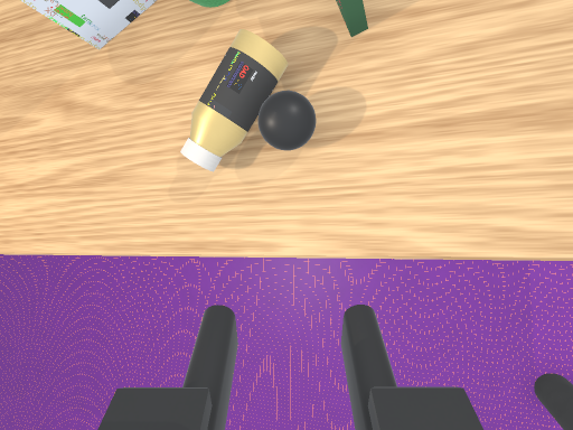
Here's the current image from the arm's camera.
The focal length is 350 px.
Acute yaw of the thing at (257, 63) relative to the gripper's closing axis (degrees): 55 degrees
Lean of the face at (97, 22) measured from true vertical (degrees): 0 degrees
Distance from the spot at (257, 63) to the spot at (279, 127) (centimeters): 5.2 centimeters
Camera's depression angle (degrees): 70 degrees
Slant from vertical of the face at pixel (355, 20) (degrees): 0 degrees
